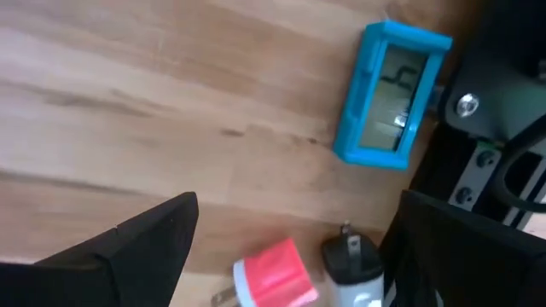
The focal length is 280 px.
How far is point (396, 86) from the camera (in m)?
0.128
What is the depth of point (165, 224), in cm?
8.0
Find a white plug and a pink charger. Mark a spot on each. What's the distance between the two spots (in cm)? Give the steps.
White plug: at (351, 259), depth ≈ 14.4 cm
Pink charger: at (275, 273), depth ≈ 13.4 cm
Difference across the image ≈ 4.0 cm
Depth difference = 14.4 - 13.4 = 1.0 cm
Total distance = √(difference across the image² + depth difference²) = √(4.0² + 1.0²) = 4.1 cm
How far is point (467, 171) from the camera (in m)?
0.135
